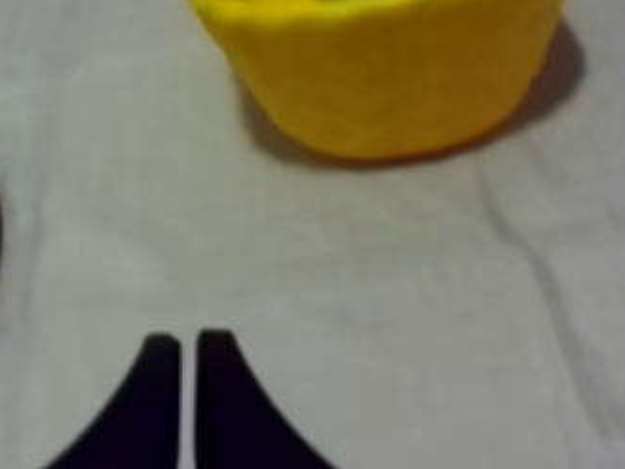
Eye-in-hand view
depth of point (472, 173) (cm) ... 34.2
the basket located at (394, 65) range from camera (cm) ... 29.3
